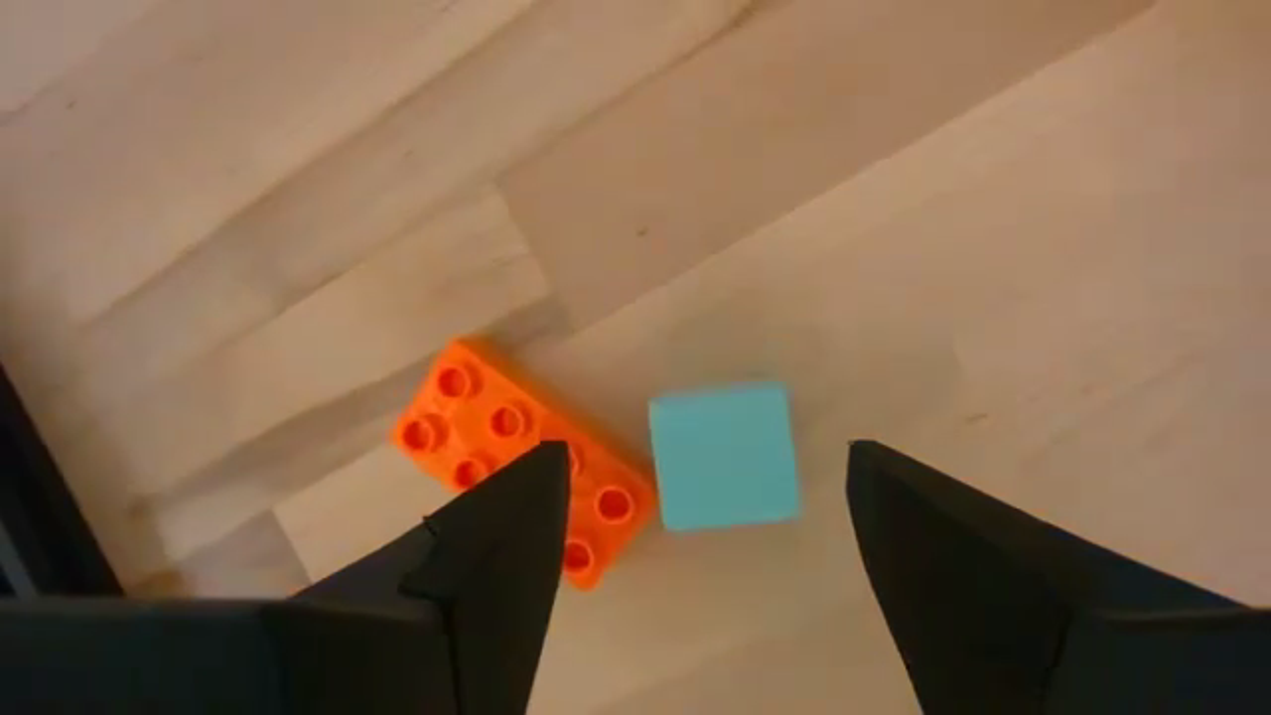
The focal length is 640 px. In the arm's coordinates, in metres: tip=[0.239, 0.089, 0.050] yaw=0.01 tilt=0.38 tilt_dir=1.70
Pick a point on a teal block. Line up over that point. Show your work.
Teal block: pixel (725, 455)
Going straight down, the gripper lands at: (694, 453)
Error right in the image ≈ 0.006 m
Error up in the image ≈ 0.000 m
Image right, in the arm's axes = (cos(yaw), sin(yaw)) = (cos(0.01), sin(0.01)) = (1.000, 0.010)
Image up, in the arm's axes = (-sin(yaw), cos(yaw)) = (-0.010, 1.000)
Move = error right × image right + error up × image up = 0.006 × (1.000, 0.010) + 0.000 × (-0.010, 1.000) = (0.006, 0.000) m
New position = tip + move = (0.239, 0.089) + (0.006, 0.000) = (0.245, 0.089) m
Distance to move = √(0.006² + 0.000²) = 0.006 m
Lined up before the move (within 0.02 m)? 0.006 < 0.02, so yes
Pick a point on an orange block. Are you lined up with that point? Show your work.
Orange block: pixel (483, 429)
Going straight down, the gripper lands at: (694, 453)
Error right in the image ≈ -0.052 m
Error up in the image ≈ 0.005 m
Image right, in the arm's axes = (cos(yaw), sin(yaw)) = (cos(0.01), sin(0.01)) = (1.000, 0.010)
Image up, in the arm's axes = (-sin(yaw), cos(yaw)) = (-0.010, 1.000)
Move = error right × image right + error up × image up = -0.052 × (1.000, 0.010) + 0.005 × (-0.010, 1.000) = (-0.052, 0.004) m
New position = tip + move = (0.239, 0.089) + (-0.052, 0.004) = (0.187, 0.093) m
Distance to move = √((-0.052)² + 0.004²) = 0.052 m
Lined up (within 0.02 m)? 0.052 ≥ 0.02, so no
